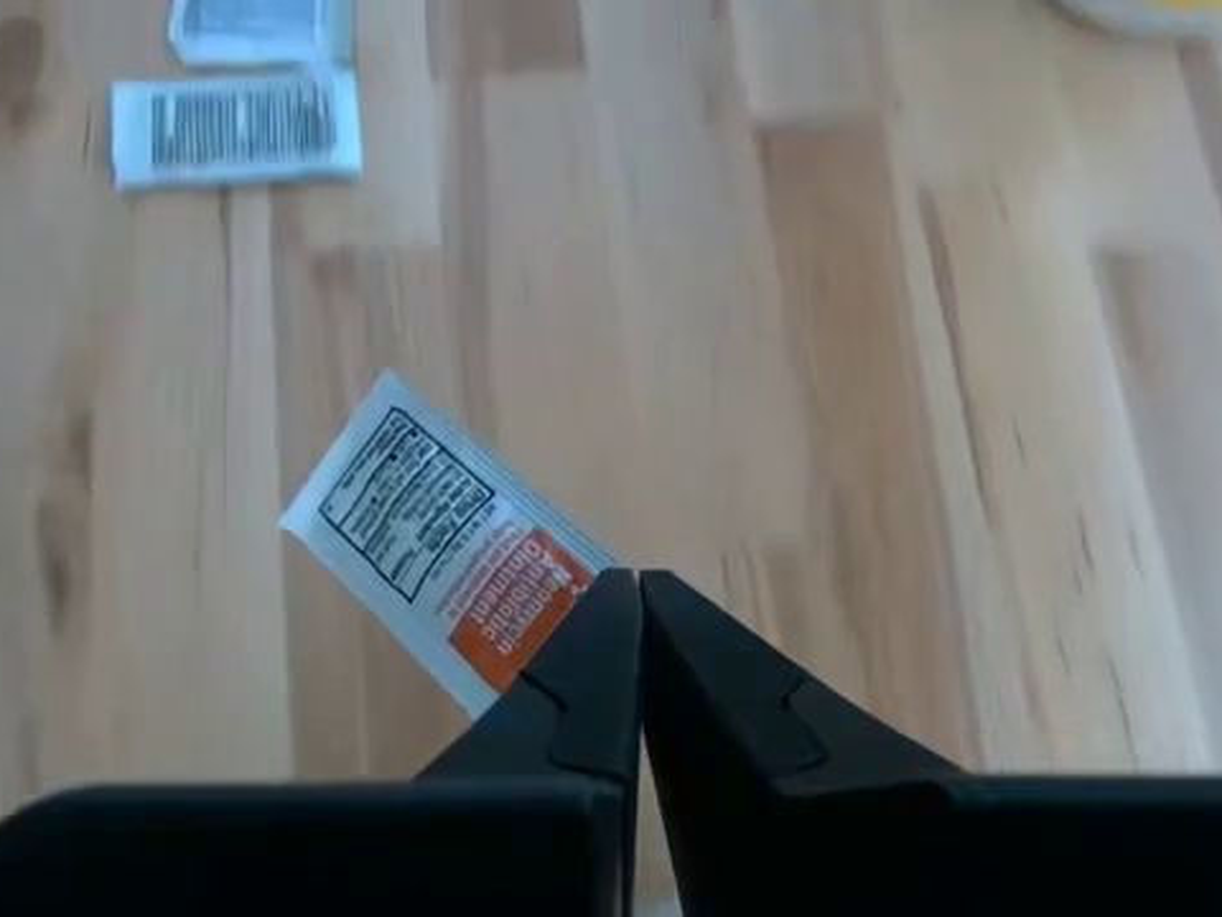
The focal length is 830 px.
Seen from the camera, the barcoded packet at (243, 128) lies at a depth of 22 cm.
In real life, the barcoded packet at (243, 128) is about 6 cm long.
